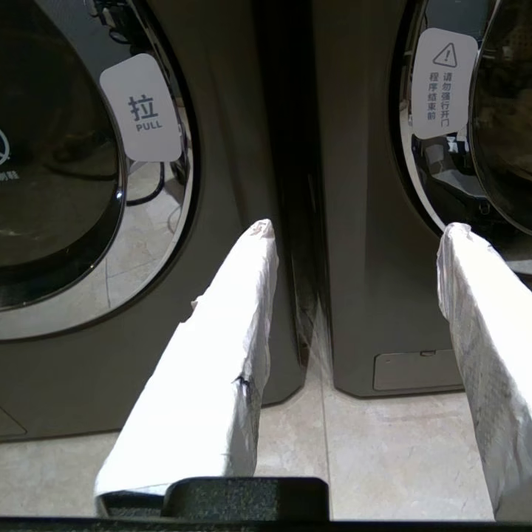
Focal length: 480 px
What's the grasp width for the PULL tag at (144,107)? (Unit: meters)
Approx. 0.053 m
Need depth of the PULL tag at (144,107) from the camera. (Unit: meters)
Approx. 0.419 m
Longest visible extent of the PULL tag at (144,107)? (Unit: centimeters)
Approx. 9.4 cm
